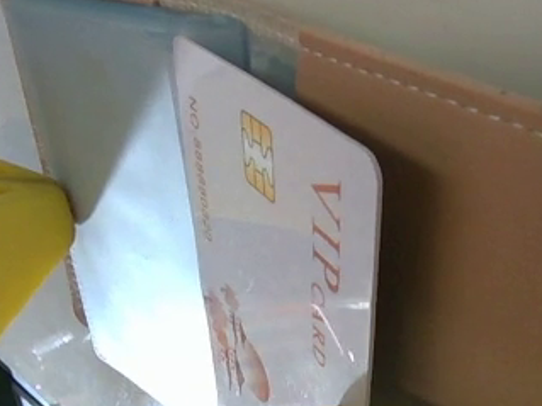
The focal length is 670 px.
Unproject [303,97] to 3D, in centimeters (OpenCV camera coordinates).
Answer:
(0.5, -1.5, 9.6)

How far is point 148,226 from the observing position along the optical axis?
139mm

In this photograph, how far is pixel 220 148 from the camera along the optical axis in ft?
0.35

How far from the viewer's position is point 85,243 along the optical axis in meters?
0.17

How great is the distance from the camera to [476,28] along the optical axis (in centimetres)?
8.0

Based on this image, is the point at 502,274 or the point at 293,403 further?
the point at 293,403

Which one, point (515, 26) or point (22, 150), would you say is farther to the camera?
point (22, 150)

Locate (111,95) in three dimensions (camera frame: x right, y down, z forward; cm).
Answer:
(-3.0, -2.0, 13.0)

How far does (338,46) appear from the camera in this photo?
90 mm

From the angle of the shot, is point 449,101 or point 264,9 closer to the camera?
point 449,101

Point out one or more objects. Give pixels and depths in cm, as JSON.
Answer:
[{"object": "top sleeve", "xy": [90, 121], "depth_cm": 14.0}, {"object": "white credit card", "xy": [271, 259], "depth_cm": 10.4}]

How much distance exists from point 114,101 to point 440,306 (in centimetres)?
7.3

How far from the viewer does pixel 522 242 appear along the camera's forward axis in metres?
0.08

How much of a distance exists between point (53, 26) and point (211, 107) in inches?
1.99

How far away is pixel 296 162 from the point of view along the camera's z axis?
90 millimetres

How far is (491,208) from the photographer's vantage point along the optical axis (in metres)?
0.08

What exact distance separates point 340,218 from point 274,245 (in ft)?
0.06
